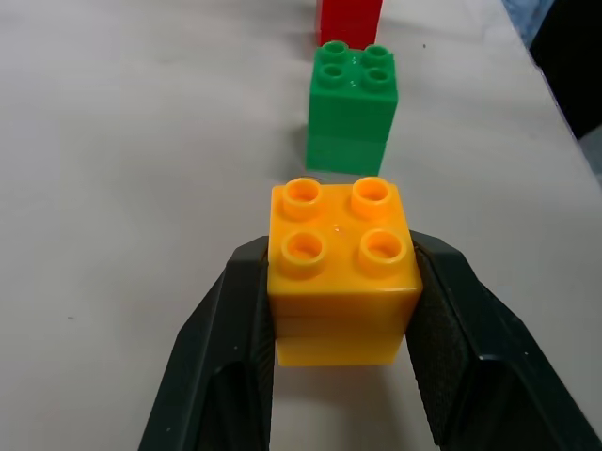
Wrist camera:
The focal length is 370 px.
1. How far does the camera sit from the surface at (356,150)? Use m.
0.148 m
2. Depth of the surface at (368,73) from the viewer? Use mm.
132 mm
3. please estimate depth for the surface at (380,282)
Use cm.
7.6 cm
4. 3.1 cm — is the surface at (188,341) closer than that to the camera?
Nope
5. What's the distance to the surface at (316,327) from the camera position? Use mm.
85 mm
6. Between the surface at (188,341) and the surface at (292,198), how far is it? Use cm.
4.2 cm
